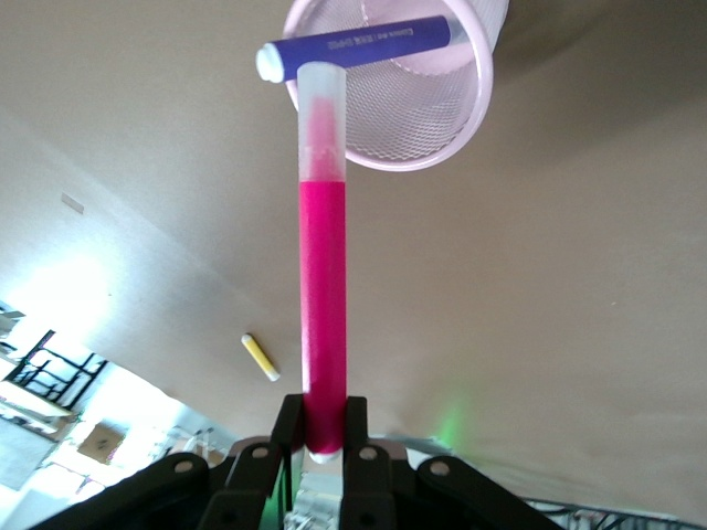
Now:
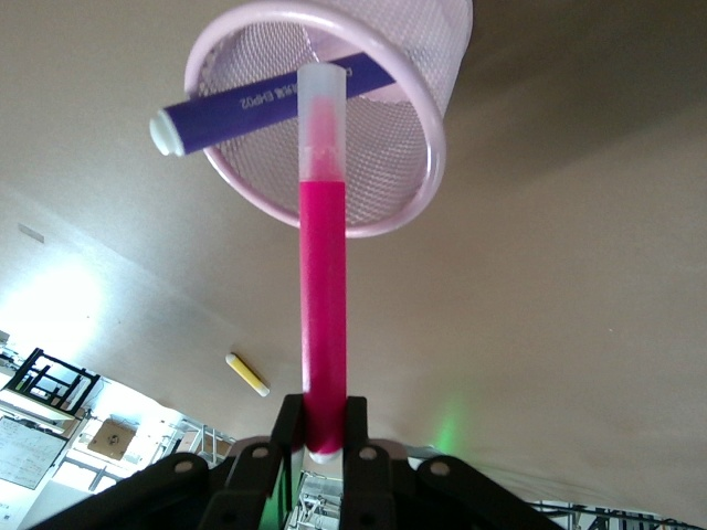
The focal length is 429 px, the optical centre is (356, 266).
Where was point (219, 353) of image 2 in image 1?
[234, 334]
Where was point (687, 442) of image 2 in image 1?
[682, 426]
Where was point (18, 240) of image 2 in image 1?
[57, 211]
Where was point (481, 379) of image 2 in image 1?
[489, 358]
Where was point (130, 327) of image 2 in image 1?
[150, 306]
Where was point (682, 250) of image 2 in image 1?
[679, 218]
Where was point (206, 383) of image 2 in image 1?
[215, 369]
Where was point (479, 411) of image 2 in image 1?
[485, 395]
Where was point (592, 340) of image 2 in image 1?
[596, 313]
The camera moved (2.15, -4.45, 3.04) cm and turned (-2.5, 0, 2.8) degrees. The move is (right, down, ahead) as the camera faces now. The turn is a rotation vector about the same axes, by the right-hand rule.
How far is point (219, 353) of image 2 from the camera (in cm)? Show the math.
Same point in image 1: (234, 334)
Lens distortion: small
Corrected for the turn = (234, 334) rotated by (2.5, 0, -2.8) degrees = (238, 321)
Disparity in y = 321 - 353 = -32 px
Pixels from centre = 321 - 266 = 55 px
Depth = (focal length · move down - pixels from centre · move ahead) / disparity = (429 · (-4.45) - 55 · 3.04) / (-32) = (-1909.05 - 167.2) / (-32) = -2076.25 / (-32) = 64.9 cm
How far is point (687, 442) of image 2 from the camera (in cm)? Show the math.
Same point in image 1: (682, 426)
Lens distortion: small
Corrected for the turn = (682, 426) rotated by (2.5, 0, -2.8) degrees = (684, 389)
Disparity in y = 389 - 442 = -53 px
Pixels from centre = 389 - 266 = 123 px
Depth = (focal length · move down - pixels from centre · move ahead) / disparity = (429 · (-4.45) - 123 · 3.04) / (-53) = (-1909.05 - 373.92) / (-53) = -2282.97 / (-53) = 43.1 cm
